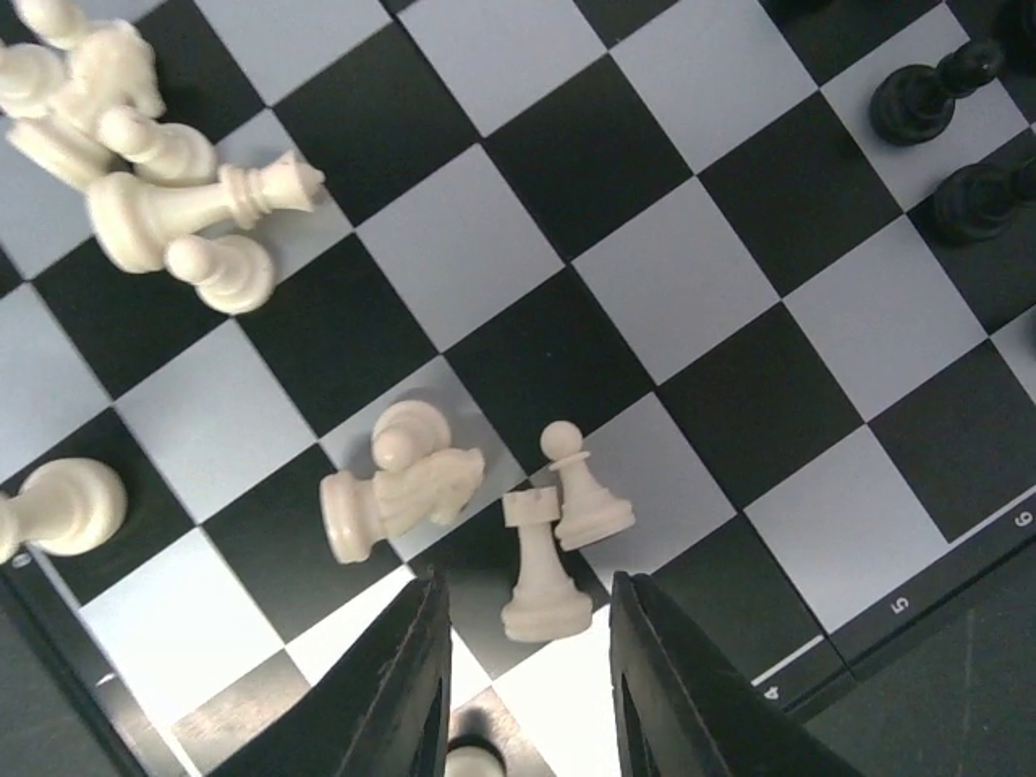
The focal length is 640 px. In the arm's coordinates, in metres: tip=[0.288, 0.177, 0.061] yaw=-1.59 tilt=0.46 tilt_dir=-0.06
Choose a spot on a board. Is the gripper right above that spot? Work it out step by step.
Board: at (627, 219)
Spot straight below the gripper: (525, 559)
Error right in the image ~ 0.022 m
Error up in the image ~ 0.068 m
Image right, in the arm's axes = (cos(yaw), sin(yaw)) = (cos(-1.59), sin(-1.59)) = (-0.019, -1.000)
Image up, in the arm's axes = (-sin(yaw), cos(yaw)) = (1.000, -0.019)
Move = error right * image right + error up * image up = 0.022 * (-0.019, -1.000) + 0.068 * (1.000, -0.019) = (0.068, -0.023) m
Goal = tip + move = (0.288, 0.177) + (0.068, -0.023) = (0.356, 0.154) m
Length of the move = sqrt(0.068**2 + (-0.023)**2) = 0.072 m
Lined up (within 0.02 m)? 0.072 >= 0.02, so no
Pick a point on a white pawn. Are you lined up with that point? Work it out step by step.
White pawn: at (594, 517)
Spot straight below the gripper: (525, 559)
Error right in the image ~ 0.013 m
Error up in the image ~ 0.009 m
Image right, in the arm's axes = (cos(yaw), sin(yaw)) = (cos(-1.59), sin(-1.59)) = (-0.019, -1.000)
Image up, in the arm's axes = (-sin(yaw), cos(yaw)) = (1.000, -0.019)
Move = error right * image right + error up * image up = 0.013 * (-0.019, -1.000) + 0.009 * (1.000, -0.019) = (0.009, -0.013) m
Goal = tip + move = (0.288, 0.177) + (0.009, -0.013) = (0.297, 0.164) m
Length of the move = sqrt(0.009**2 + (-0.013)**2) = 0.016 m
Lined up (within 0.02 m)? 0.016 < 0.02, so yes
